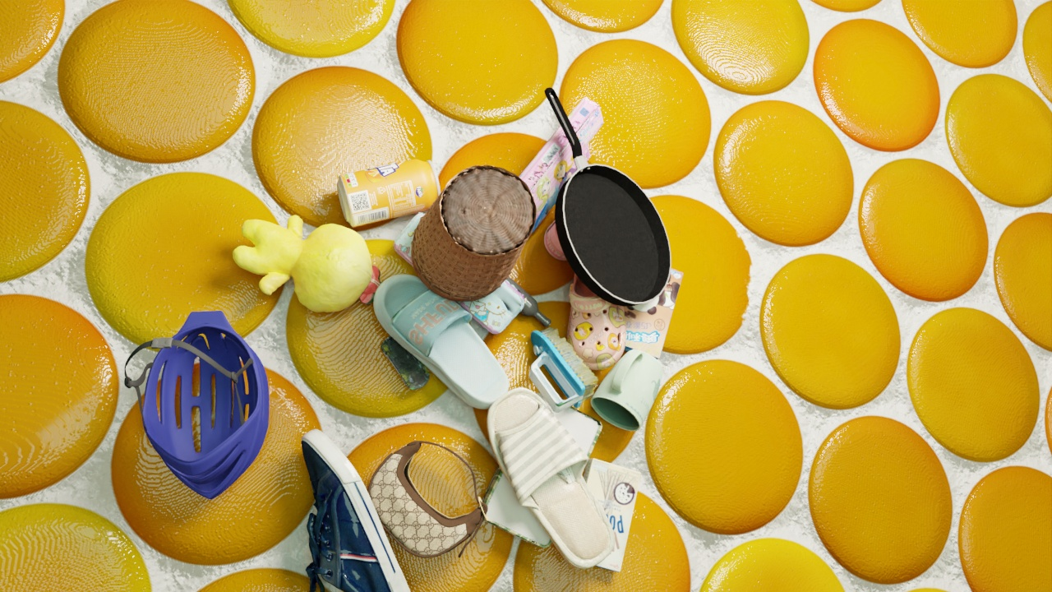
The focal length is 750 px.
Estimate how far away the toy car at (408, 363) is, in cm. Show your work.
Edge pixels: (382, 342), (425, 385)
Real size ≈ 8.9 cm
Size in pixels = √((425 - 382)² + (385 - 342)²) = 61 px
Depth = focal length · real size / size in pixels = 750 · 8.9 / 61 = 109.4 cm
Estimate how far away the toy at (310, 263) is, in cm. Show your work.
Edge pixels: (241, 227), (371, 276)
Real size ≈ 19.9 cm
Size in pixels = √((371 - 241)² + (276 - 227)²) = 139 px
Depth = focal length · real size / size in pixels = 750 · 19.9 / 139 = 107.4 cm
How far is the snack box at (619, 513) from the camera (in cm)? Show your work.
Edge pixels: (617, 465), (597, 567)
Real size ≈ 15.4 cm
Size in pixels = √((617 - 597)² + (567 - 465)²) = 104 px
Depth = focal length · real size / size in pixels = 750 · 15.4 / 104 = 111.1 cm
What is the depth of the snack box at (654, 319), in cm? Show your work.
Edge pixels: (672, 269), (648, 353)
Real size ≈ 14.0 cm
Size in pixels = √((672 - 648)² + (353 - 269)²) = 87 px
Depth = focal length · real size / size in pixels = 750 · 14.0 / 87 = 120.7 cm
